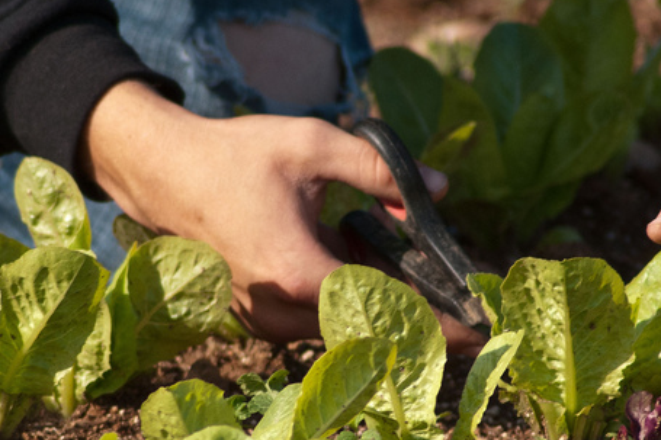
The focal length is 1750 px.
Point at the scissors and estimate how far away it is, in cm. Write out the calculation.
Location: (420, 235)
Edges: (359, 122), (484, 333)
Apparent span = sqrt((484 - 359)^2 + (333 - 122)^2) = 245 px
True span: about 12.0 cm
Depth = focal length * true span / apparent span = 1750 * 12.0 / 245 = 85.7 cm
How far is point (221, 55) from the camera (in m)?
1.19
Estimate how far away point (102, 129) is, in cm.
89.7
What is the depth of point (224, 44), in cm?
119.6
